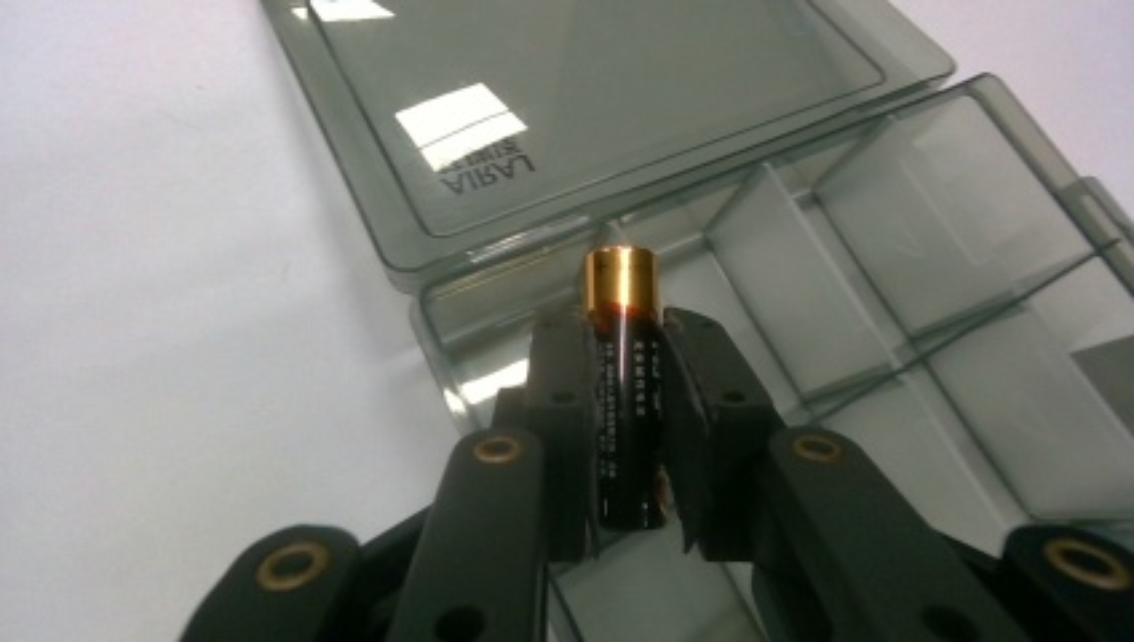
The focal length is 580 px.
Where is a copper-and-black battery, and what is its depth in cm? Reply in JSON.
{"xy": [619, 284], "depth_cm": 9.9}
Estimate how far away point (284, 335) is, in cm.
15.5
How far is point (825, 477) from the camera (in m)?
0.06
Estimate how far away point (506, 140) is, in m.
0.19
